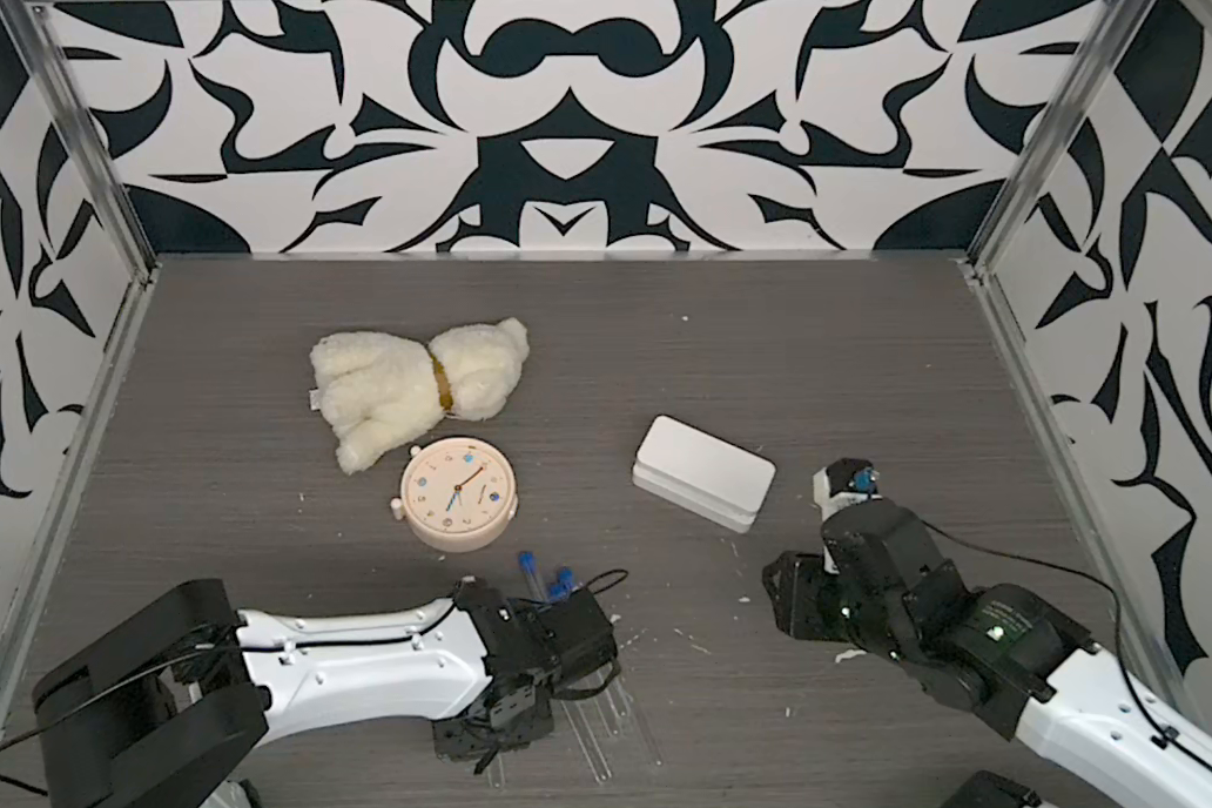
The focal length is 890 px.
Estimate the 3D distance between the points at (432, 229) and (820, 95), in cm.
53.4
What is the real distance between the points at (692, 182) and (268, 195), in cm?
56.7
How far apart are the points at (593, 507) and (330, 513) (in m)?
0.290
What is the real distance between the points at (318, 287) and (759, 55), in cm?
64.9
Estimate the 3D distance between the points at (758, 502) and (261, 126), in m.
0.750
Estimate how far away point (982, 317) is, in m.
1.215
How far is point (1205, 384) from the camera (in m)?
0.880
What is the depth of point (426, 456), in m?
0.997
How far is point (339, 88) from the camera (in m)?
1.071
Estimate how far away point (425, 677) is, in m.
0.546
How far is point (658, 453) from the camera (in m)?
0.976
